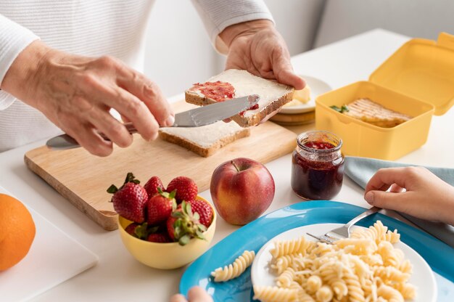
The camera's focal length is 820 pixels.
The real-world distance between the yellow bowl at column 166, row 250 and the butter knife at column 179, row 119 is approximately 148 mm.
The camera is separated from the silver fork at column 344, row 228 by 823 mm.
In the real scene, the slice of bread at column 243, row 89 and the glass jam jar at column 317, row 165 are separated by 169 mm, point to point.
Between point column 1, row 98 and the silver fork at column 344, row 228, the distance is 376 mm.
